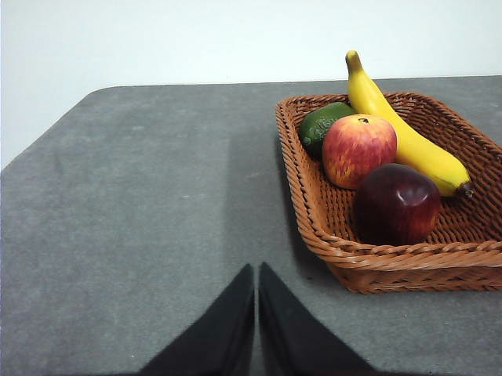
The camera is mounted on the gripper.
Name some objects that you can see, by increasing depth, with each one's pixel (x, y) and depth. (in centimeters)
1. brown wicker basket: [463, 250]; 21.0 cm
2. red apple: [395, 204]; 25.8 cm
3. yellow banana: [450, 176]; 31.2 cm
4. red apple: [354, 145]; 32.1 cm
5. green avocado: [312, 131]; 38.5 cm

